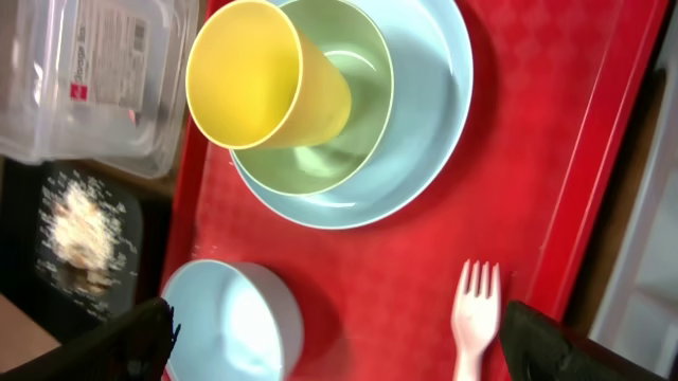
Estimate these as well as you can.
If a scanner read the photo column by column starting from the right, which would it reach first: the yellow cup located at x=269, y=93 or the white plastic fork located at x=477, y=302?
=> The white plastic fork.
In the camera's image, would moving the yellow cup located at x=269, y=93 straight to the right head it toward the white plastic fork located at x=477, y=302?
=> Yes.
